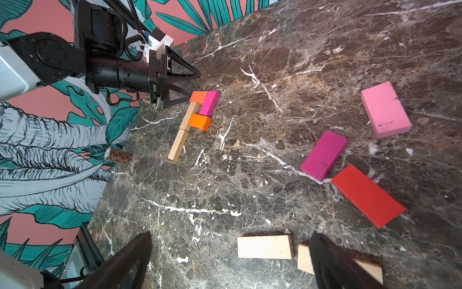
The left/right displacement of the magenta block at pixel column 212, row 96 relative to the tool tip is 4.2 cm left.
To line up with the pink block at pixel column 388, row 118, the gripper must shift right.
The lateral move that lines the hand up with the orange block at pixel column 199, row 121 is 7.1 cm left.
To be level with the orange block at pixel column 199, row 121, the gripper must still advance 30.2 cm.
Measured from the camera, the pink block at pixel column 388, row 118 is 18.7 cm away.
